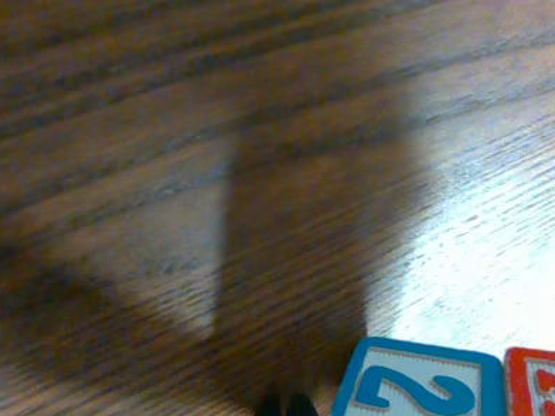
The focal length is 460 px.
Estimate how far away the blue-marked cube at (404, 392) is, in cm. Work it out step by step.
Real size ≈ 2.9 cm
Opposite edges: (344, 379), (505, 415)
Size in pixels = √((505 - 344)² + (415 - 379)²) = 165 px
Depth = focal length · real size / size in pixels = 460 · 2.9 / 165 = 8.1 cm
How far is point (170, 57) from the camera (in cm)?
6.4
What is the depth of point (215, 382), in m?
0.087
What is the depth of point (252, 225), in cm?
8.0
